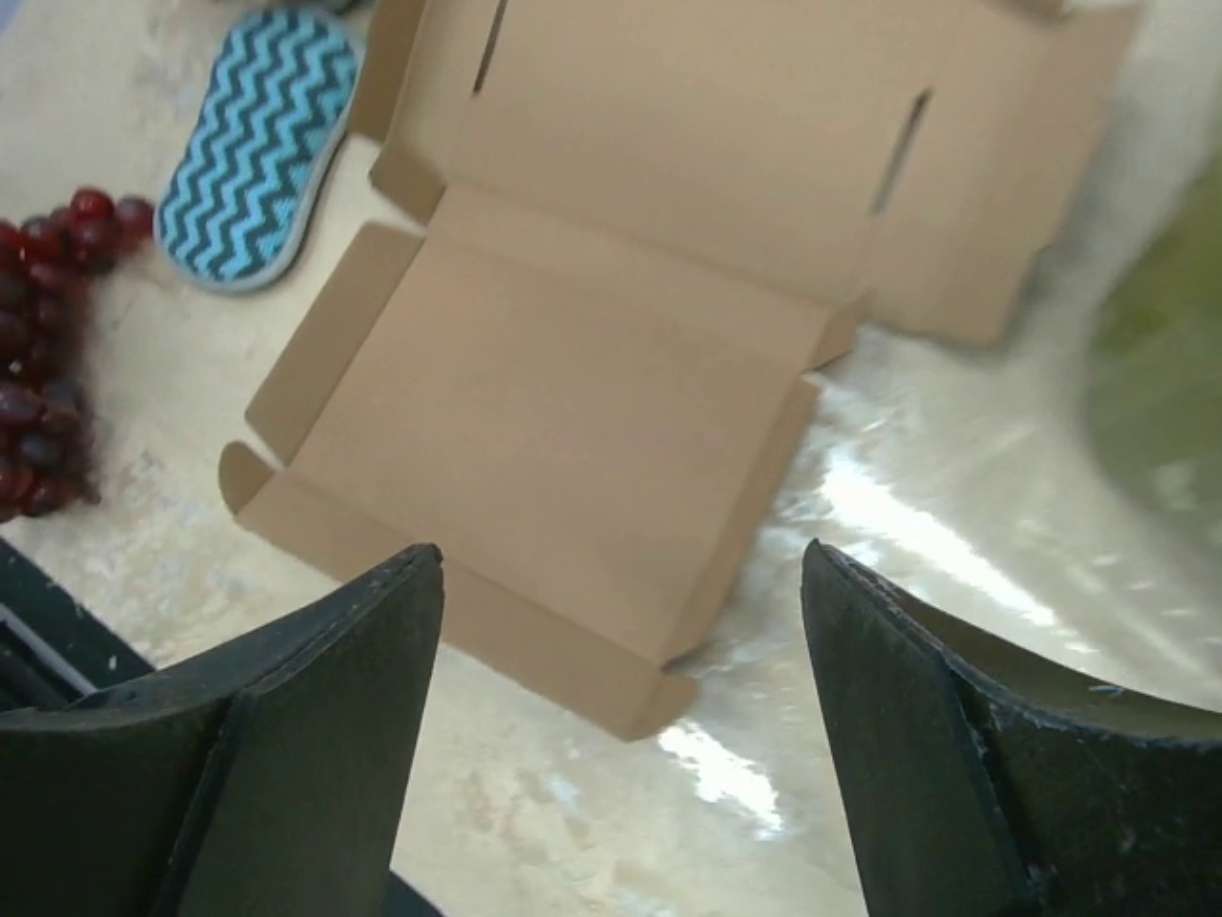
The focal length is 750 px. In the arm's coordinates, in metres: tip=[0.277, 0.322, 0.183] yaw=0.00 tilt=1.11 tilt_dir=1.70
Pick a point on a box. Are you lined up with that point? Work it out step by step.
Box: pixel (554, 390)
Going straight down, the gripper lands at: (723, 599)
Error right in the image ≈ -0.072 m
Error up in the image ≈ 0.091 m
Image right, in the arm's axes = (cos(yaw), sin(yaw)) = (cos(0.00), sin(0.00)) = (1.000, 0.000)
Image up, in the arm's axes = (-sin(yaw), cos(yaw)) = (0.000, 1.000)
Move = error right · image right + error up · image up = -0.072 · (1.000, 0.000) + 0.091 · (0.000, 1.000) = (-0.072, 0.091) m
Target = tip + move = (0.277, 0.322) + (-0.072, 0.091) = (0.205, 0.413) m
Length of the move = √((-0.072)² + 0.091²) = 0.116 m
Lined up (within 0.02 m)? 0.116 ≥ 0.02, so no
